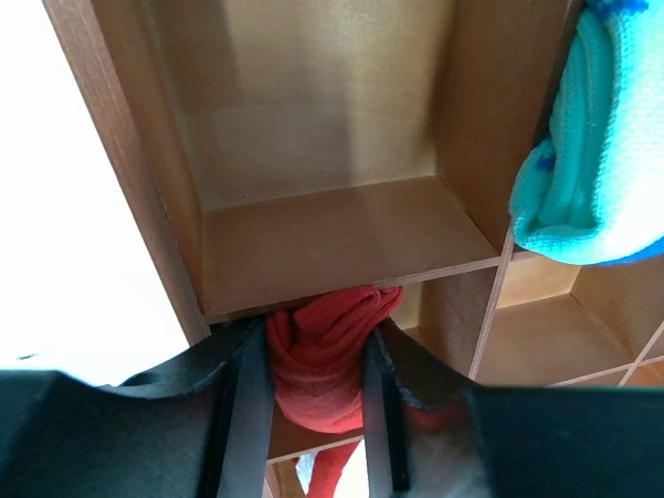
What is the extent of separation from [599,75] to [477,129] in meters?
0.05

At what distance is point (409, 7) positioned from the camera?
0.12m

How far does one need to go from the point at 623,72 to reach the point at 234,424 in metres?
0.09

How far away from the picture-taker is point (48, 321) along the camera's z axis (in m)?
0.16

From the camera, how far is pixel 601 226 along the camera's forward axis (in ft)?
0.25

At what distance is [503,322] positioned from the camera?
0.21 metres

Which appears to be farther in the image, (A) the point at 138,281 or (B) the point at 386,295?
(A) the point at 138,281

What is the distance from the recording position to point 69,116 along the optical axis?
0.374ft

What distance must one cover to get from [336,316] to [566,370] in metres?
0.13

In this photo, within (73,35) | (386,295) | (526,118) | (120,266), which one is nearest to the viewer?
(73,35)

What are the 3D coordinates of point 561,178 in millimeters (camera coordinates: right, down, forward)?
(46, -14, 85)

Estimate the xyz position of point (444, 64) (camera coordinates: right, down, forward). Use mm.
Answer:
(34, -55, 128)

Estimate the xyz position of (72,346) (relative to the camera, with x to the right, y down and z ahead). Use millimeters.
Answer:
(-100, 37, 166)

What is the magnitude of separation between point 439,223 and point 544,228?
0.145ft

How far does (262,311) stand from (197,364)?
0.03 metres

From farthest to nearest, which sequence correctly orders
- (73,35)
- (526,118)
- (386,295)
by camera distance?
(386,295) → (526,118) → (73,35)

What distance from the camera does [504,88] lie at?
10.5 centimetres

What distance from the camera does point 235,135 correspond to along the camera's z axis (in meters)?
0.13

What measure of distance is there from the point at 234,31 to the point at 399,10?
0.04 metres

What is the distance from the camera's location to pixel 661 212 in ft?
0.26

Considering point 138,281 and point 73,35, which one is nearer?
point 73,35

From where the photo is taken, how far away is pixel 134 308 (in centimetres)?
16.1

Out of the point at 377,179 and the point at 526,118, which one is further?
the point at 377,179
